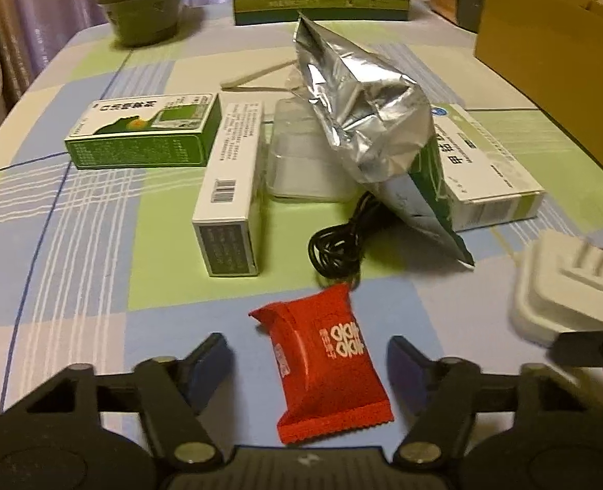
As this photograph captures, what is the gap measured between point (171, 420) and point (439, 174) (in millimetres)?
167

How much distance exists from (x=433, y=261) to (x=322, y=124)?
97 millimetres

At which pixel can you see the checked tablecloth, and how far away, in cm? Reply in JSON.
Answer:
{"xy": [57, 241], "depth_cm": 21.3}

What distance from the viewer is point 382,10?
50.3cm

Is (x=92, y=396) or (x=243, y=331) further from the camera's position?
(x=243, y=331)

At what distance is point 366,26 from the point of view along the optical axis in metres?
0.488

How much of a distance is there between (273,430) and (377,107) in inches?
6.50

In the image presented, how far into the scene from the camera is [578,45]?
0.259 m

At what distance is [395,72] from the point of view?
0.682 ft

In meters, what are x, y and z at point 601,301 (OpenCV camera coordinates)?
(0.143, 0.027, 0.142)

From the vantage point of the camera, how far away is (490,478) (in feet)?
0.159

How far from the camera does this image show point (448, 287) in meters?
0.190

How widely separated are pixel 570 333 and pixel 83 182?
1.044 feet

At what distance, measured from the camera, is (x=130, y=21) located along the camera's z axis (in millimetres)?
404

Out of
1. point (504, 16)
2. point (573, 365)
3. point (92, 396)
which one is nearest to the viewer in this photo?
point (92, 396)

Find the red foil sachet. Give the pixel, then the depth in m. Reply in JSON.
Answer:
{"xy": [323, 360], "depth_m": 0.143}

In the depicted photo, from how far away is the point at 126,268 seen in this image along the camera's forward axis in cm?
19.9

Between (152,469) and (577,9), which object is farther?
(577,9)

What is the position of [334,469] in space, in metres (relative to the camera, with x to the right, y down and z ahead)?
(0.005, 0.037, 0.057)
